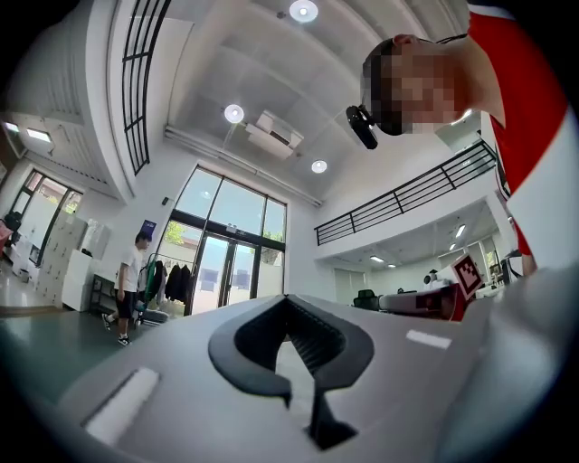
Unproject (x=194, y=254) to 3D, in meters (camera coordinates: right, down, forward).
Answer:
(-2.216, 0.600, 2.866)

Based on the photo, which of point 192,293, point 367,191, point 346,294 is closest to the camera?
point 192,293

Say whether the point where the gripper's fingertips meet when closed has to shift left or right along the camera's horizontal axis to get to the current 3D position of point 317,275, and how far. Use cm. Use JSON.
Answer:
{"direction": "right", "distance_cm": 107.9}

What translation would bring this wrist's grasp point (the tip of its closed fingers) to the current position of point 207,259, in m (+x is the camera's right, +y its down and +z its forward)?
(-1.958, 0.699, 2.931)

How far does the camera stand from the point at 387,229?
318.9cm

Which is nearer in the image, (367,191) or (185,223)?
(185,223)

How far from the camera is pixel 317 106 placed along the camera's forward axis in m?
3.326

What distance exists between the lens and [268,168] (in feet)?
15.722

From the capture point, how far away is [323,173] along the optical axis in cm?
550.0

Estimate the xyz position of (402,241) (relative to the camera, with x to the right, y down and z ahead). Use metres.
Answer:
(3.819, 0.415, 3.748)

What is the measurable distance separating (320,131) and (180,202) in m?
4.877

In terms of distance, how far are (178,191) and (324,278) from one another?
5399 mm

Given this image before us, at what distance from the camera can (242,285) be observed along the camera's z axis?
132.18 inches

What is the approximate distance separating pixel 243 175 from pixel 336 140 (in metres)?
3.568

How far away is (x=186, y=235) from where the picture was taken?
288.9cm

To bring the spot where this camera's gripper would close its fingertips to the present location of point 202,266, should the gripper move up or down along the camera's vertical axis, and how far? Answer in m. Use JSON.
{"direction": "down", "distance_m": 0.831}

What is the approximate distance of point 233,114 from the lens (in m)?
2.724

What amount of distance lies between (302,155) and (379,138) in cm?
300.8

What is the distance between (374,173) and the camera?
12.881 feet

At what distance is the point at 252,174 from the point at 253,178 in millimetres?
186

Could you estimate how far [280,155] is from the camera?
4.069 metres

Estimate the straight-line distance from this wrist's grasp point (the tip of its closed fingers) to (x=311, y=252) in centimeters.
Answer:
500.1

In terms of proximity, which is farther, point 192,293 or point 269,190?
point 269,190

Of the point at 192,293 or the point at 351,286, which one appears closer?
the point at 192,293

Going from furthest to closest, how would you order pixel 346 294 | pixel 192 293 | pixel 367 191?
1. pixel 346 294
2. pixel 367 191
3. pixel 192 293

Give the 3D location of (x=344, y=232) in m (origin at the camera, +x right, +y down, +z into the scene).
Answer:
(1.928, 0.115, 4.410)

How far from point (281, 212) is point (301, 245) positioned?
1.473 m
